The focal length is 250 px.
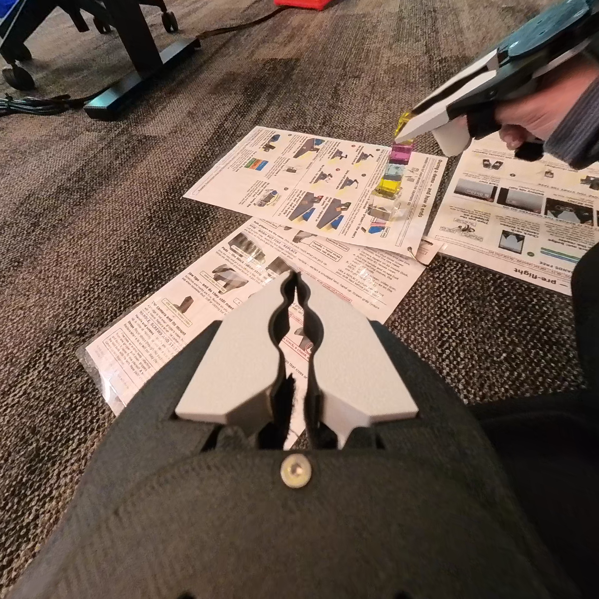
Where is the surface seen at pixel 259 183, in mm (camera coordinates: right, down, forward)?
(-78, -225, 488)

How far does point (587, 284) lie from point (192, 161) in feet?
2.163

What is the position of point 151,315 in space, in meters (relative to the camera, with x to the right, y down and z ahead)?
(-0.206, 0.022, 0.349)

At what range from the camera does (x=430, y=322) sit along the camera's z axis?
0.313 meters

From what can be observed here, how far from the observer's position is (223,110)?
0.665 metres

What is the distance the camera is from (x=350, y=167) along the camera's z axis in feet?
1.615

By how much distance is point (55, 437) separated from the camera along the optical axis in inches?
10.91

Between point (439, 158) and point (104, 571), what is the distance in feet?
2.035

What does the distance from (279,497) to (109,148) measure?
2.695ft

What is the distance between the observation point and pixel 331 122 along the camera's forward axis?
0.590 m

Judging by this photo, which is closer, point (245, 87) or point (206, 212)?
point (206, 212)

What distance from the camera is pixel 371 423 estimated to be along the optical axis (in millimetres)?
63

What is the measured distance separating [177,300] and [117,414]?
0.153 m

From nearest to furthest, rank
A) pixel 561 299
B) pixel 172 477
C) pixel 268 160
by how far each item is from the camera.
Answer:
1. pixel 172 477
2. pixel 561 299
3. pixel 268 160

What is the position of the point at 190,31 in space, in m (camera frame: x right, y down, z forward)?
(-0.480, -1.174, 1.103)

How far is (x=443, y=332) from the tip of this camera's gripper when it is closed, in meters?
0.239

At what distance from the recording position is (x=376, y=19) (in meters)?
0.976

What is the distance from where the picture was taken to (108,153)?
59.4 cm

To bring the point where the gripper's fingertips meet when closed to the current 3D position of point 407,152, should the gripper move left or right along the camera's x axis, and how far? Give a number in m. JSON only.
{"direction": "right", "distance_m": 0.136}

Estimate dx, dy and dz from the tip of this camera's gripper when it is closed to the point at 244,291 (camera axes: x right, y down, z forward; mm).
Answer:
(-79, 4, 207)

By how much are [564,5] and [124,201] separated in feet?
2.069

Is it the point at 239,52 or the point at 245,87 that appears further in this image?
the point at 239,52

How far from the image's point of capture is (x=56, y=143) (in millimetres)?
639

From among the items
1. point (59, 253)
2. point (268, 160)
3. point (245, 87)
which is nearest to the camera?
point (59, 253)

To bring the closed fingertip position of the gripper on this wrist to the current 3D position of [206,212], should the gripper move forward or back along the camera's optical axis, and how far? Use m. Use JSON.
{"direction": "forward", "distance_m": 0.304}

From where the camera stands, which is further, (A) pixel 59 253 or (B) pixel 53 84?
(B) pixel 53 84

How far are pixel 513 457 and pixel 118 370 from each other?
16.89 inches
